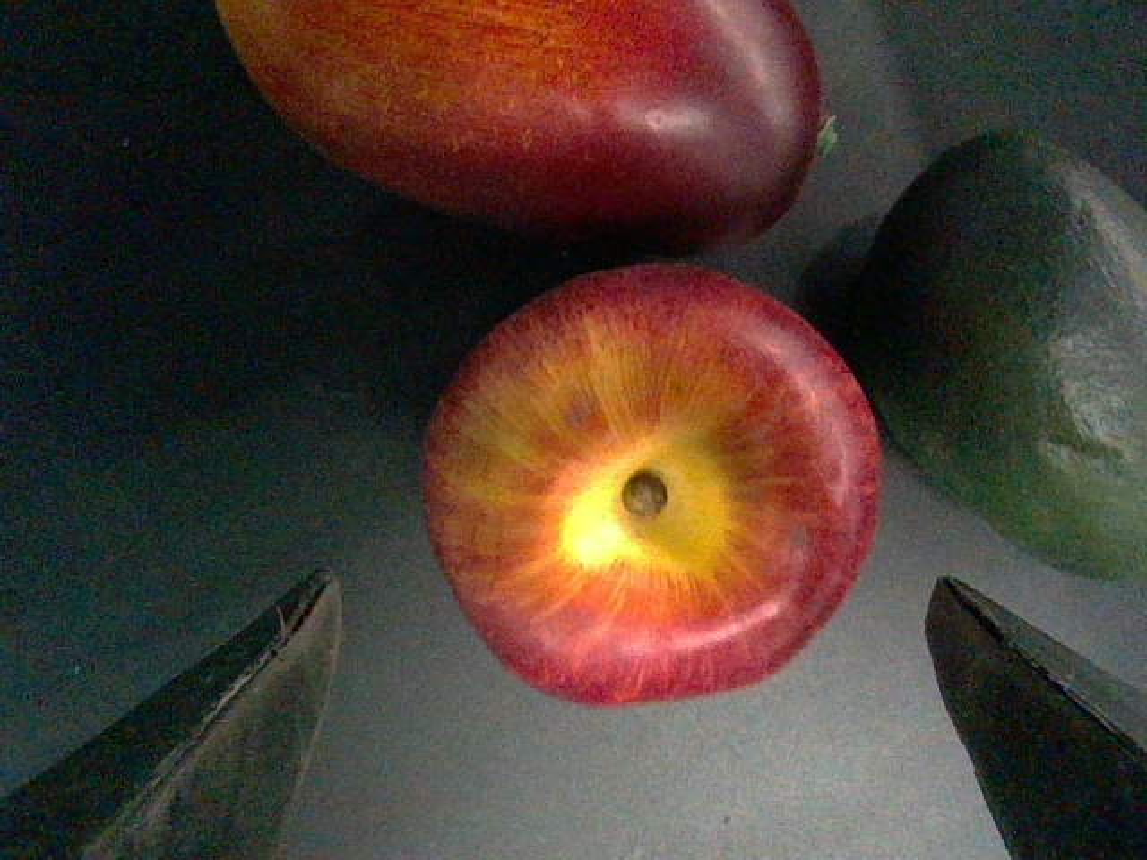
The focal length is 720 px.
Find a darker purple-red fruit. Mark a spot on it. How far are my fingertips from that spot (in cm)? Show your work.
Where the fingertips would meet: at (629, 598), depth ≈ 10.0 cm
Darker purple-red fruit: at (540, 99), depth ≈ 10.0 cm
Forward = object depth - fingertip depth = 10.0 - 10.0 = 0.0 cm
Right of the fingertips ≈ -1.3 cm
Down from the fingertips ≈ -7.0 cm
Total distance = √(forward² + right² + down²) = √(0.0² + (-1.3)² + (-7.0)²) = 7.1 cm
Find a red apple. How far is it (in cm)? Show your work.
Position in the image: (649, 481)
Edges: (423, 484), (879, 484)
Span in the image = 879 - 423 = 456 px
True span ≈ 6.5 cm
Distance = focal length · true span / span in the image = 720 · 6.5 / 456 = 10.3 cm
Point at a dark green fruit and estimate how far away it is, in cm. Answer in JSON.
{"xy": [1022, 343], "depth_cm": 11.7}
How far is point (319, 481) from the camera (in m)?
0.162
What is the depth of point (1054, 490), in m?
0.122
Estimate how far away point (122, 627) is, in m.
0.158
